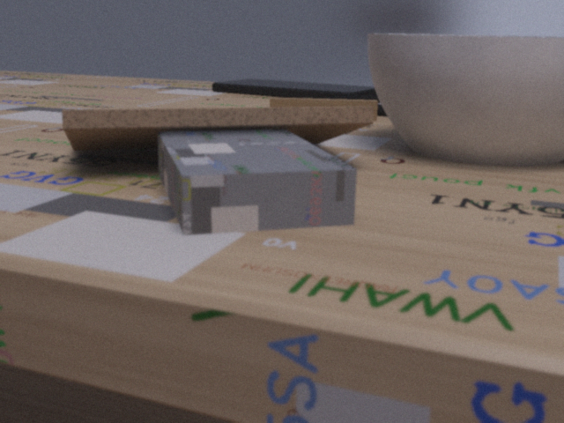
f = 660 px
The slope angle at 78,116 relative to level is 74 degrees.
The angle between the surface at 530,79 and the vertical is 13 degrees.
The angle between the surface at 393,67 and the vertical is 9 degrees.
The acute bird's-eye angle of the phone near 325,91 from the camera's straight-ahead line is 59 degrees.
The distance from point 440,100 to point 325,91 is 26.7 centimetres.
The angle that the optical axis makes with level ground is 16 degrees.
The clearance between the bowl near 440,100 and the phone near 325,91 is 16.1 centimetres.
